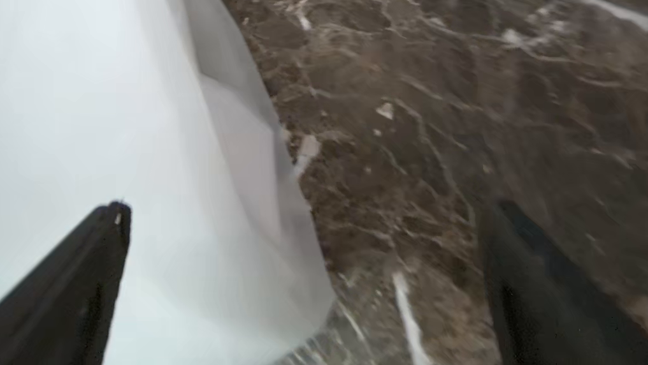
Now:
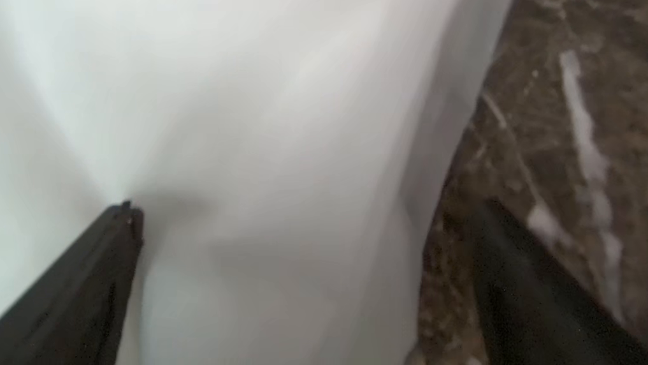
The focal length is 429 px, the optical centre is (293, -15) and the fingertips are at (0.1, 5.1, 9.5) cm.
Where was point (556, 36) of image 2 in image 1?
[389, 261]
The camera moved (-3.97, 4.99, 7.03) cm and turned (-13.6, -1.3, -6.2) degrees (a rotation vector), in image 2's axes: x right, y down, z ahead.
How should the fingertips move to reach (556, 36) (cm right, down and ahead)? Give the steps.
Same point in image 1: (389, 261)
Lens distortion: small
Corrected for the turn = (389, 261) rotated by (13.6, 1.3, 6.2) degrees = (366, 143)
Parallax in x = 366 - 556 = -190 px
Pixels from centre = 366 - 293 = 73 px
Depth = (focal length * move right - pixels from centre * move ahead) / parallax = (429 * (-3.97) - 73 * 7.03) / (-190) = (-1703.13 - 513.19) / (-190) = -2216.32 / (-190) = 11.7 cm
Right of the camera = (x - centre x) * depth / focal length = (556 - 293) * 11.7 / 429 = 7.2 cm
Down from the camera = (y - centre y) * depth / focal length = (36 - (-15)) * 11.7 / 429 = 1.4 cm
From the fingertips = (right, down, depth) - fingertips = (7.2, 1.4, 11.7) - (0.1, 5.1, 9.5) = (7.1, -3.7, 2.2) cm
Between the fingers? no
